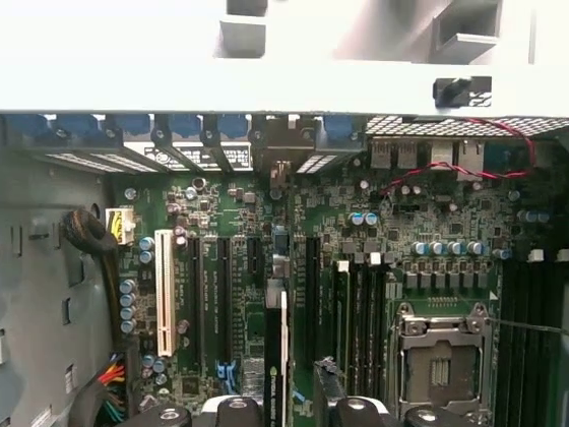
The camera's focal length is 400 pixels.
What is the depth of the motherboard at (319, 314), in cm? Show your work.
Real size ≈ 26.5 cm
Opposite edges: (139, 339), (503, 289)
Size in pixels = √((503 − 139)² + (339 − 289)²) = 367 px
Depth = focal length × real size / size in pixels = 400 × 26.5 / 367 = 28.9 cm
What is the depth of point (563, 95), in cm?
13.0
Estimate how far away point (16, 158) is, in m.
0.17
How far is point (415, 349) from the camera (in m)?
0.29
